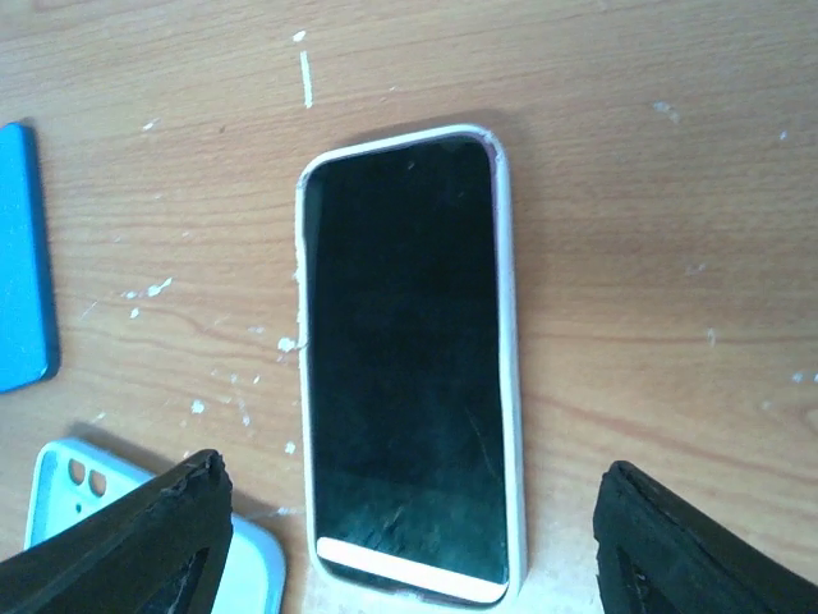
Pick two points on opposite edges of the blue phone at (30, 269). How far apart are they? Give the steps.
Real size ~ 14.2 cm
Endpoints: (30, 127), (30, 383)
Apparent size = 383 - 127 = 256 px
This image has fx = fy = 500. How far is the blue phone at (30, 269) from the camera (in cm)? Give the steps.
Depth = focal length * real size / apparent size = 500 * 14.2 / 256 = 27.7 cm
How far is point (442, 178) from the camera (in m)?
0.157
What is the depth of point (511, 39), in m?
0.163
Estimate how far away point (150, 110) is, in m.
0.237
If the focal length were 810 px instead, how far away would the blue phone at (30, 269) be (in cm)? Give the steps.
Depth = focal length * real size / apparent size = 810 * 14.2 / 256 = 44.9 cm
